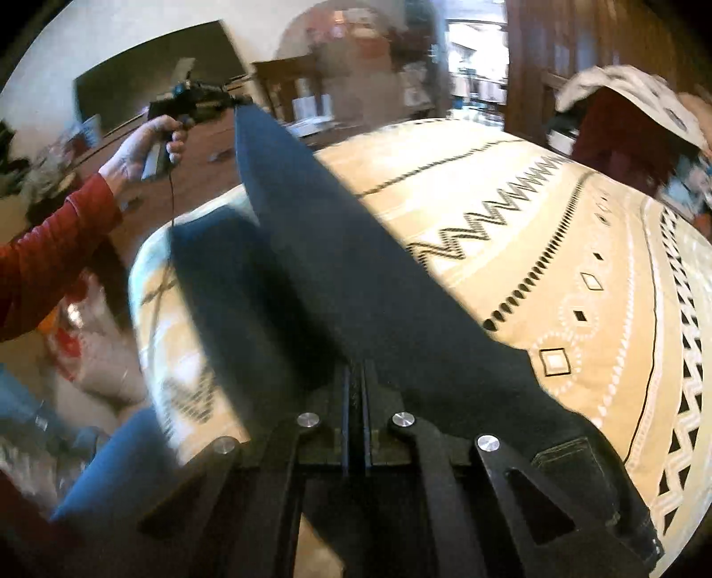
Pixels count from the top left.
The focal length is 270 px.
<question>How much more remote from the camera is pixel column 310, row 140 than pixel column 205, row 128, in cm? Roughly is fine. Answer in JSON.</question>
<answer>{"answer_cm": 35}</answer>
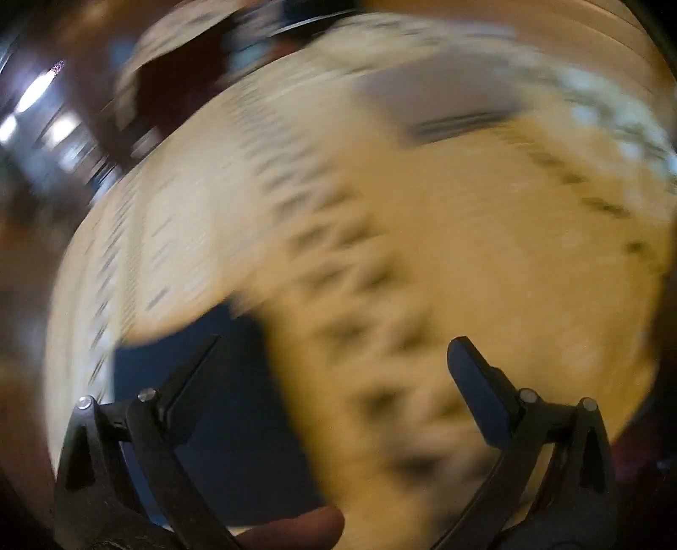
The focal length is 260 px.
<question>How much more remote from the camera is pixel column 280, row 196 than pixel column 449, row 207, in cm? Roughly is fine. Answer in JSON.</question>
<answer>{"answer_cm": 10}</answer>
